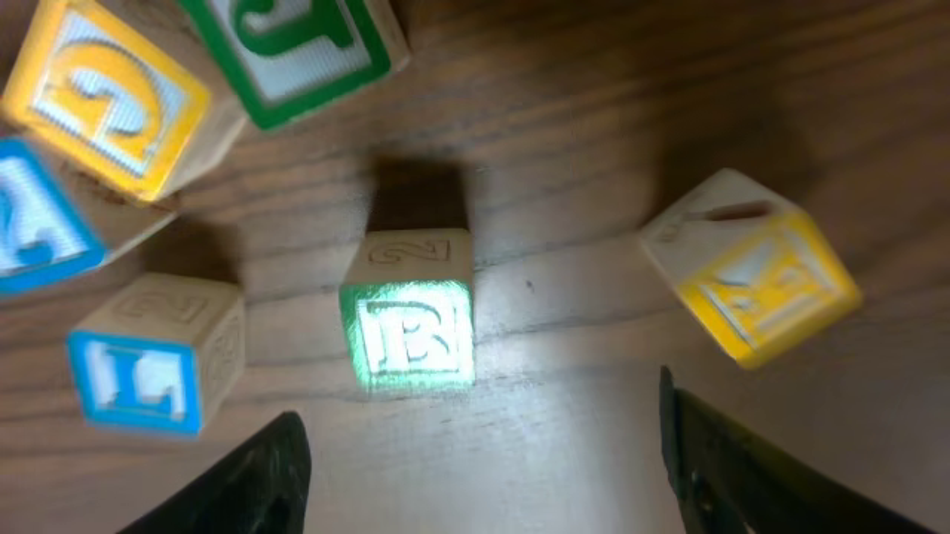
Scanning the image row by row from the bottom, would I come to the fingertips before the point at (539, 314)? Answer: yes
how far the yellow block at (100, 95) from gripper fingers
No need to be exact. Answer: 97 mm
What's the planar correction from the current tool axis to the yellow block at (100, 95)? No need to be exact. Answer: 70 mm to the left and 63 mm up
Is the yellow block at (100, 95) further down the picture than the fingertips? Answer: no
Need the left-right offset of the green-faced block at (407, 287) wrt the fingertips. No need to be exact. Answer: 14 mm to the left
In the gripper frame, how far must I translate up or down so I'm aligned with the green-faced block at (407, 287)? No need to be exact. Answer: 21 mm up
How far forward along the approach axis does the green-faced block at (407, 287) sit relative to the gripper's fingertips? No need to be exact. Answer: 26 mm
